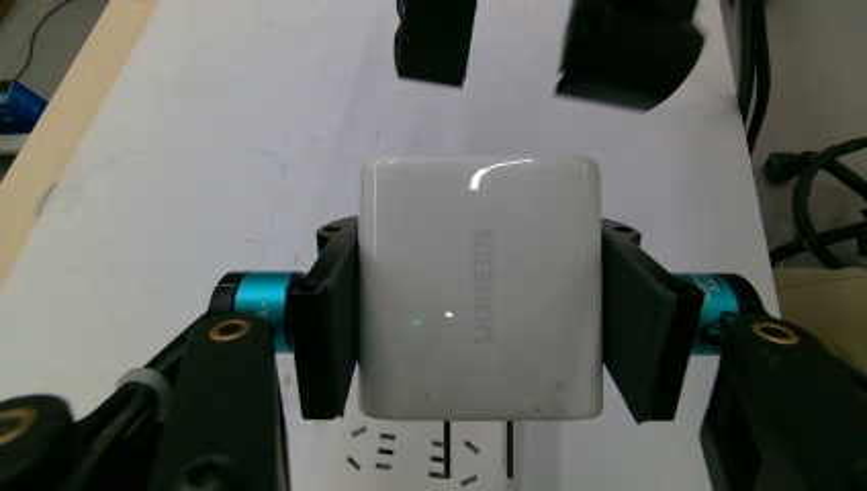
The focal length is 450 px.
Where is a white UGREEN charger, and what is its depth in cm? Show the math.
Location: (479, 230)
Edges: (480, 158), (480, 418)
Span in pixels = 418 - 158 = 260 px
Physical span: about 4.3 cm
Depth = focal length * physical span / span in pixels = 450 * 4.3 / 260 = 7.4 cm
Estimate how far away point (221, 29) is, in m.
0.401
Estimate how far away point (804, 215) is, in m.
0.782
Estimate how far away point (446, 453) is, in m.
0.199
